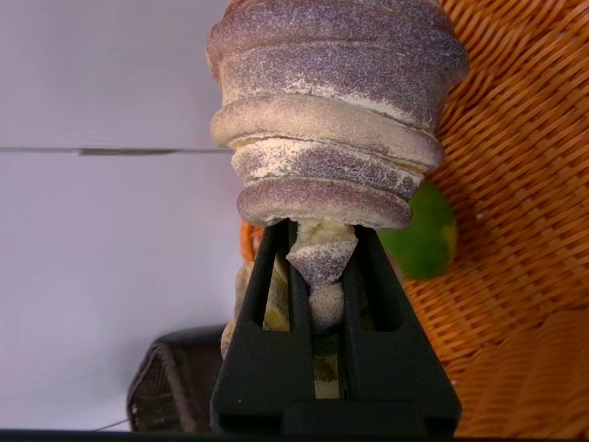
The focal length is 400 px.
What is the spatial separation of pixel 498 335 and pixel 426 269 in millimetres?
66

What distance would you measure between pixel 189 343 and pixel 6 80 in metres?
0.357

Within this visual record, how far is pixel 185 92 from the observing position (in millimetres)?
239

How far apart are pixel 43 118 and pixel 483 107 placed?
24.8 cm

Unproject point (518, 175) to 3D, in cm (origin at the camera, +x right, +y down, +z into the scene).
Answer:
(12.1, -2.4, 21.9)

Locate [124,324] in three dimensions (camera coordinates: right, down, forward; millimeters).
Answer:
(-178, 108, 407)

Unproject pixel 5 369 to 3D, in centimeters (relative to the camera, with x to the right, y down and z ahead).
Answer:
(-29.4, 15.1, 38.8)

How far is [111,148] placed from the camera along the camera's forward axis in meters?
0.243

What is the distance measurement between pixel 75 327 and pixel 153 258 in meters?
0.124

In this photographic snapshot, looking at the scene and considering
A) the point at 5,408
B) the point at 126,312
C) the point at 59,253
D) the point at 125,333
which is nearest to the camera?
the point at 59,253

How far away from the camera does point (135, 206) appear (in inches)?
11.07

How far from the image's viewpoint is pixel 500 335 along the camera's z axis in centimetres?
23.0

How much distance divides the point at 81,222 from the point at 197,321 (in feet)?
0.788

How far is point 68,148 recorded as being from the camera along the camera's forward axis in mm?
238

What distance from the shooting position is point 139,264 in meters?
0.331

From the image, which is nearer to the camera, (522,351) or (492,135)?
(522,351)

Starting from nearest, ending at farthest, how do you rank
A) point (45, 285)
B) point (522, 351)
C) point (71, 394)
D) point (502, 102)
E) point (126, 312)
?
point (522, 351)
point (502, 102)
point (45, 285)
point (126, 312)
point (71, 394)

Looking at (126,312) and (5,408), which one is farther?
(5,408)

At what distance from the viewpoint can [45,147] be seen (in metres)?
0.226

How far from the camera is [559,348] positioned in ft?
0.583

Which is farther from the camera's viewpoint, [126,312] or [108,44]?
[126,312]

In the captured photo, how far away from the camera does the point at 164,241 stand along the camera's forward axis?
1.048 feet

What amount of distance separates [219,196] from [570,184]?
220mm
